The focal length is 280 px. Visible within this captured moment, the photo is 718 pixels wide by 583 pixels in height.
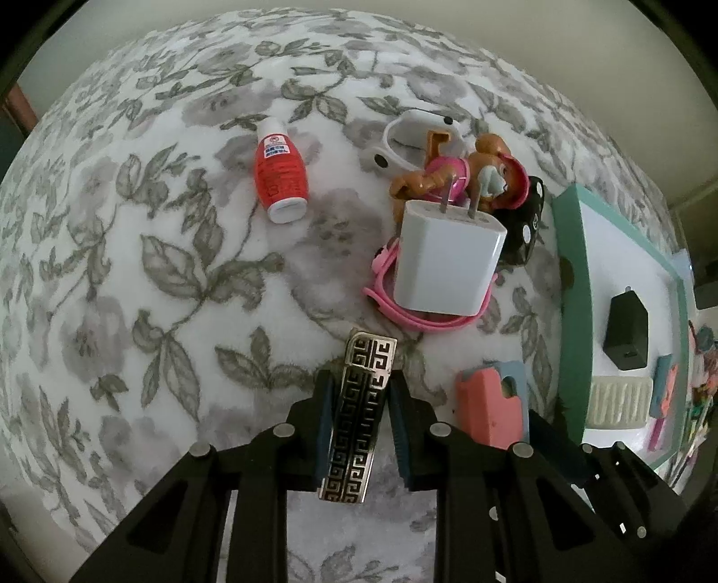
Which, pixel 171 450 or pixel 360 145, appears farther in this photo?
pixel 360 145

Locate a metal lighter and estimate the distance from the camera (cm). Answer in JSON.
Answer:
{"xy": [359, 413], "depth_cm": 11.1}

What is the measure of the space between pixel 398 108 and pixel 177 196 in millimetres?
163

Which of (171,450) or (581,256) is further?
(581,256)

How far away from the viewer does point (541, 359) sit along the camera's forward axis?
5.54 inches

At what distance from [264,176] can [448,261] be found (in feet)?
0.318

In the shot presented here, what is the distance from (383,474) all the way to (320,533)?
4.9 cm

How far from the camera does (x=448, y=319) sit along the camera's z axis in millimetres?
127

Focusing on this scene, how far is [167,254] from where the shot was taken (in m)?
0.125

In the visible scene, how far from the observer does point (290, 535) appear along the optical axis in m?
0.105

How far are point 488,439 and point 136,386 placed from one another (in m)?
0.180

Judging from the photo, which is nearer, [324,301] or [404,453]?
[404,453]

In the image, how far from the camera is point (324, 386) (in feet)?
0.344

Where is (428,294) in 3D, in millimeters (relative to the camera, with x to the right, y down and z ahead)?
(29, -6, 110)

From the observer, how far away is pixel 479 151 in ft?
0.391

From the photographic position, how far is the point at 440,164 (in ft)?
0.387

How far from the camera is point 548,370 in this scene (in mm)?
140

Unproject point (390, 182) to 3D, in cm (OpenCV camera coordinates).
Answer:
(1.9, -7.3, 14.9)

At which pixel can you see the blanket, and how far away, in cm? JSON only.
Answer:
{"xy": [157, 268], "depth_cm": 12.3}
